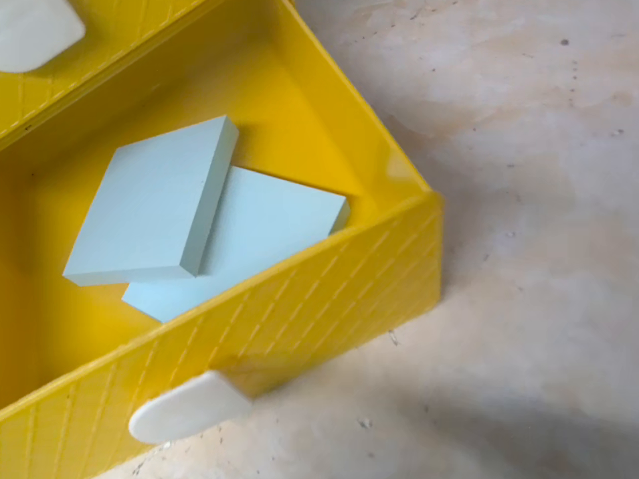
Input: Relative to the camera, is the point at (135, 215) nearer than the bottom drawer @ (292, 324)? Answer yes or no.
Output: no
